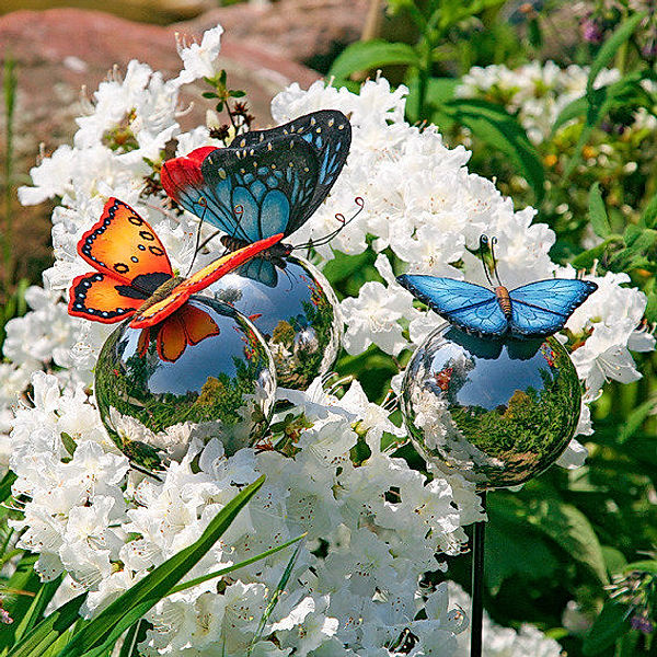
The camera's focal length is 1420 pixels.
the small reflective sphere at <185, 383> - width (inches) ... 4
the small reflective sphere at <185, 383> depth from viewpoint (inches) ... 30
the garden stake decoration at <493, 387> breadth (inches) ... 4
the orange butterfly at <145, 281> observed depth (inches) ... 32
